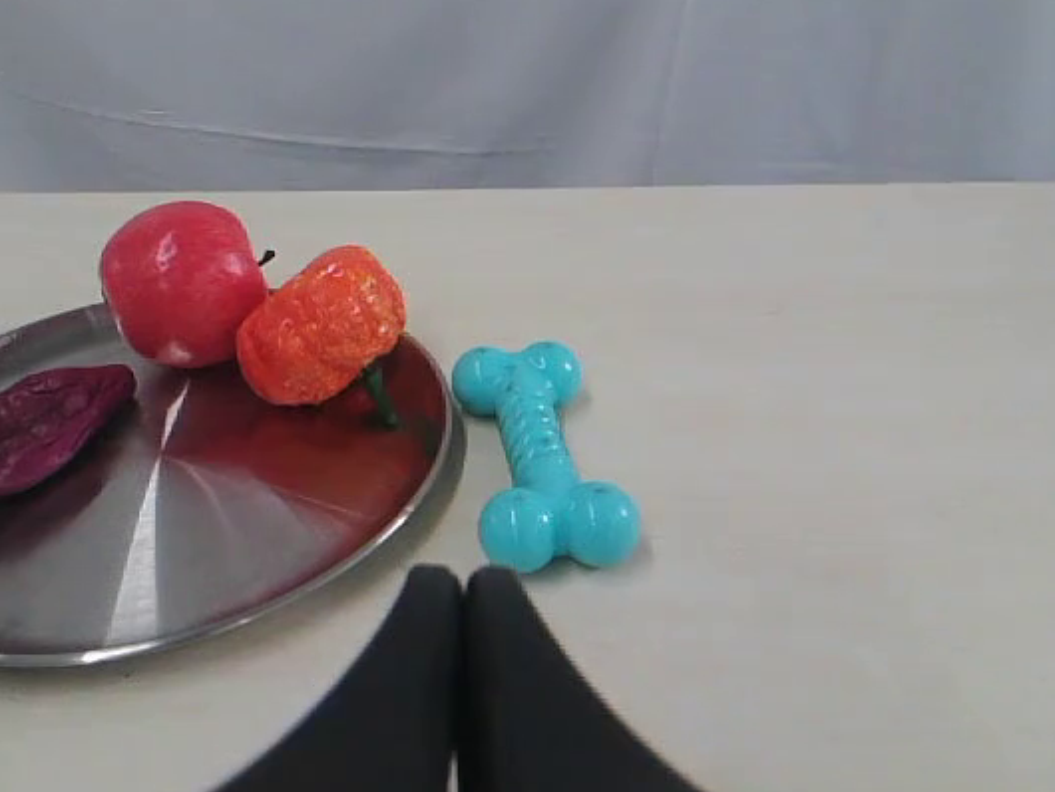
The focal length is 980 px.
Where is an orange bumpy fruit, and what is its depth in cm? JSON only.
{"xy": [321, 325], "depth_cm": 43.7}
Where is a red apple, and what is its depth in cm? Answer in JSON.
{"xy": [180, 283], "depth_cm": 46.1}
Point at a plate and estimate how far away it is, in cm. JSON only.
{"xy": [124, 580], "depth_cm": 37.9}
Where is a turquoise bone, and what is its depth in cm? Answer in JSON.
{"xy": [542, 458], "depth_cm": 38.8}
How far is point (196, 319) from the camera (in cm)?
46.7
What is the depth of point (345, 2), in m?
0.965
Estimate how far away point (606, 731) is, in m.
0.081
